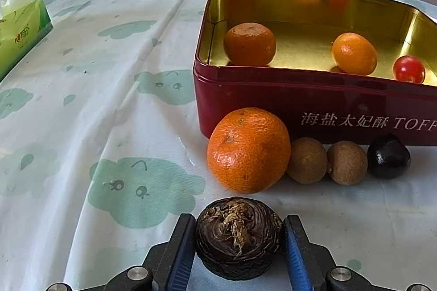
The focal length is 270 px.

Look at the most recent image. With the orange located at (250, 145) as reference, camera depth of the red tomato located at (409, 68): farther.
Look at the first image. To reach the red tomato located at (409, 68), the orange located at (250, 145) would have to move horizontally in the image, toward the right.
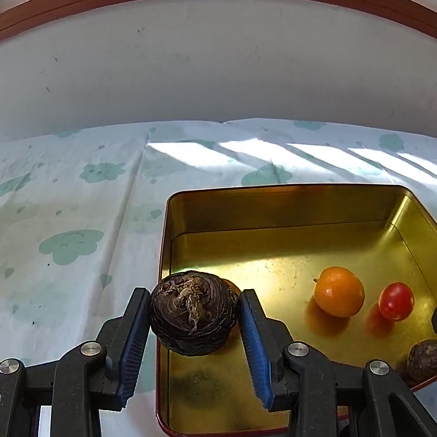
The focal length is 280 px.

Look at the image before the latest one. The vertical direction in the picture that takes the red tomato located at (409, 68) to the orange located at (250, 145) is down.
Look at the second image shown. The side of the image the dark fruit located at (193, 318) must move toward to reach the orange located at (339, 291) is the right.
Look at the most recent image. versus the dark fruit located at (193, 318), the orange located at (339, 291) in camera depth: farther
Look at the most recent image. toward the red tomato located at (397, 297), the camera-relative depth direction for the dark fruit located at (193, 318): farther
